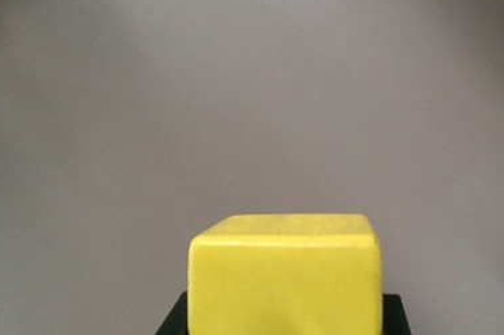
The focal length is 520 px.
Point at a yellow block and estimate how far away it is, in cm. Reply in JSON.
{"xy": [285, 286], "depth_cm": 13.6}
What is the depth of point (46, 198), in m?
0.58
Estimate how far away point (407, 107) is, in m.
0.56
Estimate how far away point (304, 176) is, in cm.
57.1
